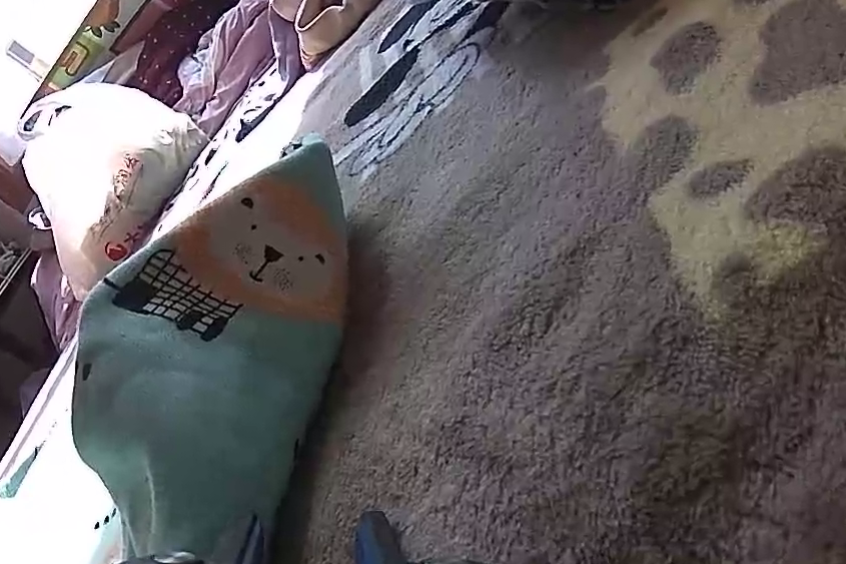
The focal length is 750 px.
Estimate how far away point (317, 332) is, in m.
0.22
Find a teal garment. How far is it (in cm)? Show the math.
Position in the image: (207, 344)
Edges: (80, 332), (334, 357)
Span in pixels = sqrt((334 - 80)^2 + (357 - 332)^2) = 255 px
Actual span: about 7.3 cm
Depth = focal length * actual span / span in pixels = 750 * 7.3 / 255 = 21.5 cm
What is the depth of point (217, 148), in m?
1.08
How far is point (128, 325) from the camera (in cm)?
19.8
